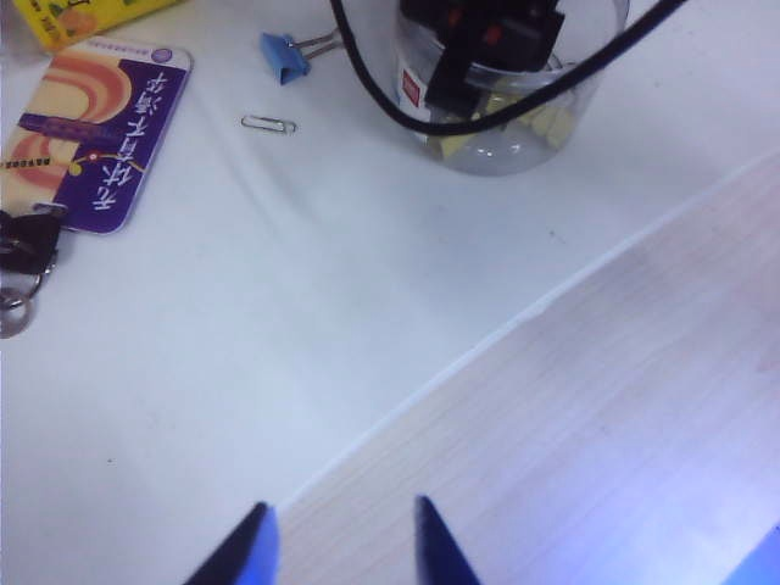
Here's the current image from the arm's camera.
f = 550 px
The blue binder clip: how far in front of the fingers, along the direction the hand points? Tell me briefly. About 24.6 centimeters, forward only.
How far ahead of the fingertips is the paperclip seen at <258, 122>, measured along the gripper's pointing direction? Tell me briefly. The paperclip seen at <258, 122> is 22.4 centimeters ahead.
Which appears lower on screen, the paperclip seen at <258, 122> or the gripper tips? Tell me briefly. In the frame, the gripper tips appear lower than the paperclip seen at <258, 122>.
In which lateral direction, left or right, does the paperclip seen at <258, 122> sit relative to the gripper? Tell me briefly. The answer is left.
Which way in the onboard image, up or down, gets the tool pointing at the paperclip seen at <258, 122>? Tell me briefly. Move the hand up.
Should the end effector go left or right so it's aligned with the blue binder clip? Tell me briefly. left
